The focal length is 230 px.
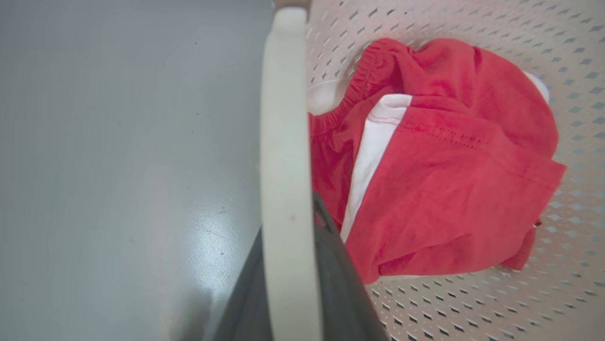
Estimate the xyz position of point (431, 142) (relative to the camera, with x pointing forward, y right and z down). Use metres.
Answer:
(0.125, 0.070, -0.020)

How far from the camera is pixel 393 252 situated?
0.130 meters

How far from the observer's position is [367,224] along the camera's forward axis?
0.422 feet

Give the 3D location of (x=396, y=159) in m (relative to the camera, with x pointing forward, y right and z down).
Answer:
(0.126, 0.052, -0.011)

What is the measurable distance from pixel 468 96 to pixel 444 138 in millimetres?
44

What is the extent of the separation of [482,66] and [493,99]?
0.023m

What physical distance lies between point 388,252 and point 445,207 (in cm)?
3.9

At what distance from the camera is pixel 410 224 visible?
4.90 inches

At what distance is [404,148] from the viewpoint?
0.126 m

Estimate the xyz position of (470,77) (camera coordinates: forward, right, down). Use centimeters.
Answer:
(14.1, 10.5, -6.3)

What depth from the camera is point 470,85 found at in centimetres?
14.2

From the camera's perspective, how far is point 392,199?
12.4cm

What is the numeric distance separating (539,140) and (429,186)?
0.105 m

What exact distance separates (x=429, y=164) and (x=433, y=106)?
3.4 cm

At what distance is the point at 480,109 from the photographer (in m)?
0.152

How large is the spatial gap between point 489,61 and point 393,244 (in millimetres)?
136

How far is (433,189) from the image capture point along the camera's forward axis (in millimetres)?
122

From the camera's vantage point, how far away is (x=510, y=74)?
150 mm
